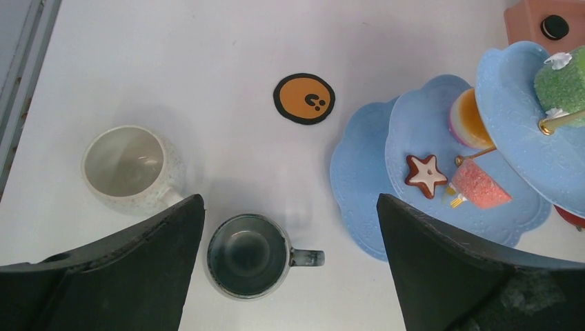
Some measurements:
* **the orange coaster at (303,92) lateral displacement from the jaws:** Right: 0.7 inches
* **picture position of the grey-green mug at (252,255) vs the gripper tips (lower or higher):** Lower
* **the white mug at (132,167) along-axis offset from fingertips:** 5.7 inches
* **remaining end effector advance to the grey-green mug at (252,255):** 2.5 inches
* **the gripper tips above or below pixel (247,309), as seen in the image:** Above
